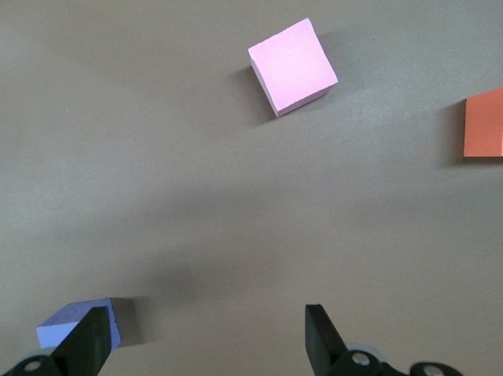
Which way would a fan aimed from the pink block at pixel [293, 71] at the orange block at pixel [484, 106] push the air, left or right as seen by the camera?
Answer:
right
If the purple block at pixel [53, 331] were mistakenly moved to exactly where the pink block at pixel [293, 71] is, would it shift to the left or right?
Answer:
right
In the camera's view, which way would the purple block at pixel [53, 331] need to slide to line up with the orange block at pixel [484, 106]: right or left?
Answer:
right
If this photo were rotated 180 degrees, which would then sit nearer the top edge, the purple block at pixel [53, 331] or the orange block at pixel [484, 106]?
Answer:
the purple block
